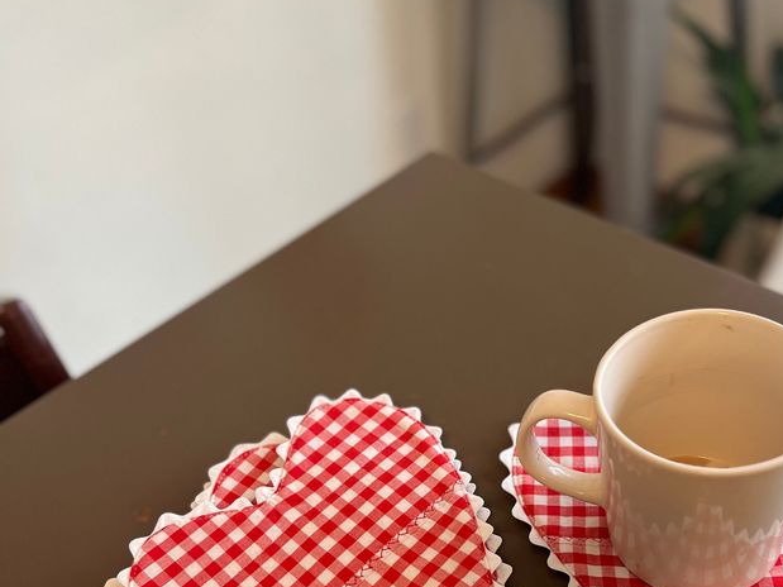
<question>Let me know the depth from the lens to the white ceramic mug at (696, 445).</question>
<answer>Looks like 589mm.</answer>
